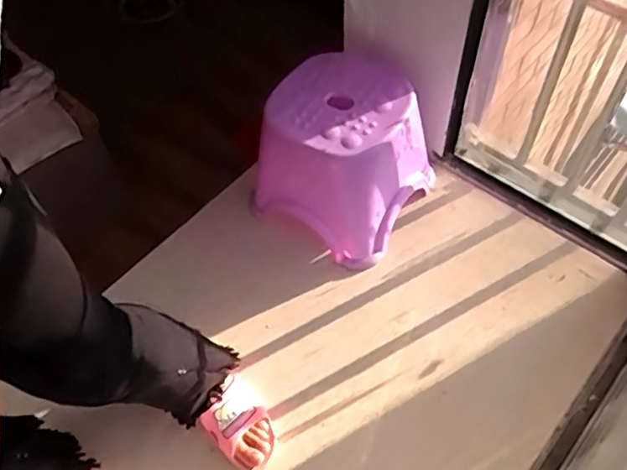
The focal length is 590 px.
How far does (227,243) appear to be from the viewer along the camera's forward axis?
1.130 m

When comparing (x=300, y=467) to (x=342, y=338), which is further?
(x=342, y=338)

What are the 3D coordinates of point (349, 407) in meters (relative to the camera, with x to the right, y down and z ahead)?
(0.057, 0.273, 0.932)

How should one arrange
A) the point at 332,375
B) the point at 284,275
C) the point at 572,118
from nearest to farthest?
the point at 332,375
the point at 284,275
the point at 572,118

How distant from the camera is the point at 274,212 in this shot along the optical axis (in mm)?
1099

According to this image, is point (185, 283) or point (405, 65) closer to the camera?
point (405, 65)

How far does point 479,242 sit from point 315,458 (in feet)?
1.608

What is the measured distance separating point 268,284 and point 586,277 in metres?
0.577

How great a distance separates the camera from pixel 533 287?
107.8cm

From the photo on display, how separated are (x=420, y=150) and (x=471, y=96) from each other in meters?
0.127

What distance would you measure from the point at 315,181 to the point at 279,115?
0.120 metres

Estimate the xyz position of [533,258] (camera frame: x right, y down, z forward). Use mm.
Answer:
(411, 43, 1101)

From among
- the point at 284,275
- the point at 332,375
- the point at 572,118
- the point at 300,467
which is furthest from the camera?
the point at 572,118

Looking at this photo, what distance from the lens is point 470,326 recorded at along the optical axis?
3.350 ft

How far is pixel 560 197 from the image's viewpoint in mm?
1123

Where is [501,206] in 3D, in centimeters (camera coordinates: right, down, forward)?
(36.7, -5.6, 114.8)

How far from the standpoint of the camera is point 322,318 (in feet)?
3.406

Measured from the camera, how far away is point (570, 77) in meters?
1.584

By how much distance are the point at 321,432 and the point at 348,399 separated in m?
0.066

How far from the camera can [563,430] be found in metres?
0.918

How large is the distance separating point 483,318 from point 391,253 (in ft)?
0.646

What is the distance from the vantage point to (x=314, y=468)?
889 mm

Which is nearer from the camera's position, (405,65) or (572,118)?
(405,65)
